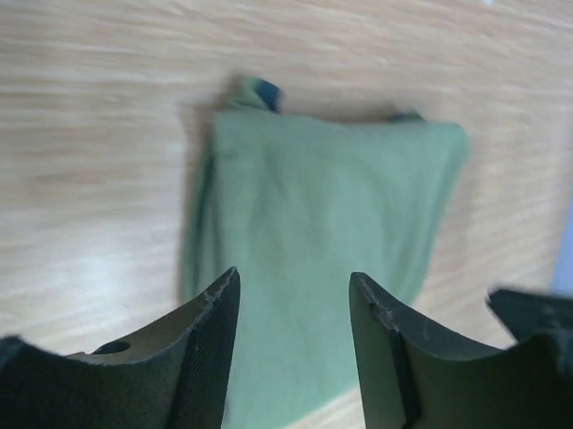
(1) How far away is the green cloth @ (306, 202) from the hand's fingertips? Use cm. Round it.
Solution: 9 cm
